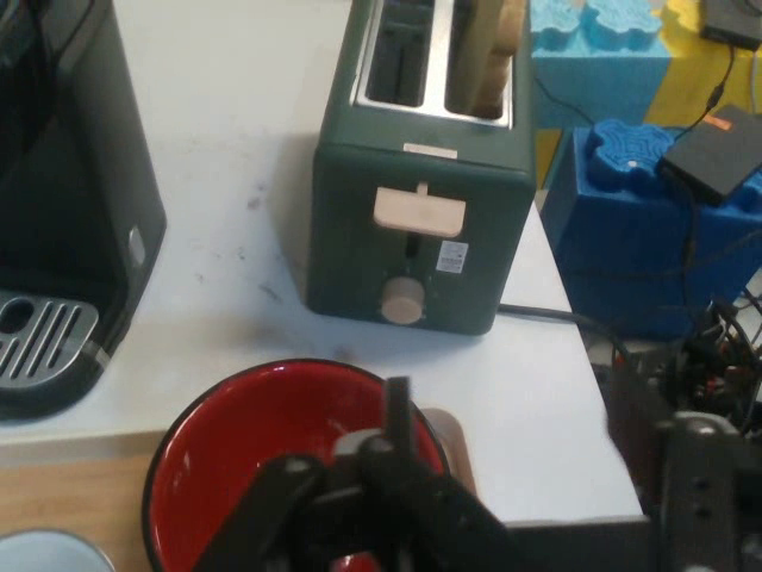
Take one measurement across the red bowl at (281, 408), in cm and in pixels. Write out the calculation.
Actual size: about 13.5 cm
Edges: (143, 523), (349, 367)
Size in the image = sqrt((349 - 143)^2 + (523 - 367)^2) = 258 px
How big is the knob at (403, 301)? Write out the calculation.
Actual size: about 2.6 cm
Edges: (383, 299), (423, 303)
Size in the image = sqrt((423 - 383)^2 + (303 - 299)^2) = 40 px
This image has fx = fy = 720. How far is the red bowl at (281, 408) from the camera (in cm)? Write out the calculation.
Distance from the camera = focal length * actual size / size in the image = 720 * 13.5 / 258 = 37.7 cm
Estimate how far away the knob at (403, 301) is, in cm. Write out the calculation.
Distance from the camera = focal length * actual size / size in the image = 720 * 2.6 / 40 = 46.8 cm
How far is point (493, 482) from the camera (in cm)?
44.8
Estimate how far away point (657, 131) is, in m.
1.041
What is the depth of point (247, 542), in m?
0.106
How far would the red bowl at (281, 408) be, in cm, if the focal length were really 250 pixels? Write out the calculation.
Distance from the camera = focal length * actual size / size in the image = 250 * 13.5 / 258 = 13.1 cm
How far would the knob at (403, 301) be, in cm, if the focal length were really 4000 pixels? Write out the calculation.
Distance from the camera = focal length * actual size / size in the image = 4000 * 2.6 / 40 = 260.0 cm
